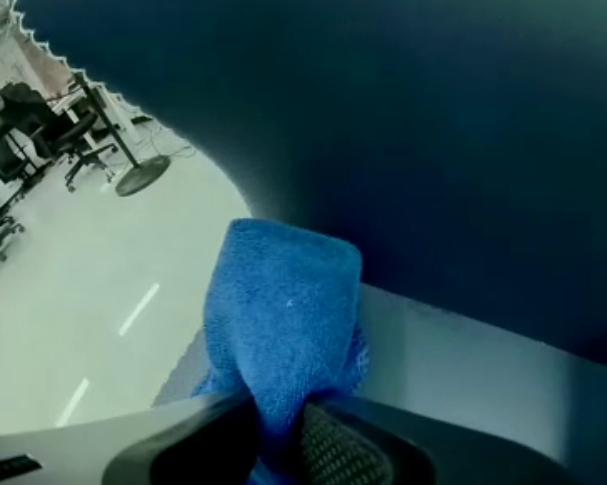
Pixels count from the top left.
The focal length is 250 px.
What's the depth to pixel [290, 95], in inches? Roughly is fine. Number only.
4
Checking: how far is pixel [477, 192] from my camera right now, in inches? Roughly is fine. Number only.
3
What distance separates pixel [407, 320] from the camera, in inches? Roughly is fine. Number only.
6
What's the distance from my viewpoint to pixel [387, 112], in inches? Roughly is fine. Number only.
3
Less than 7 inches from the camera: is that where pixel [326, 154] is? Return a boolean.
true
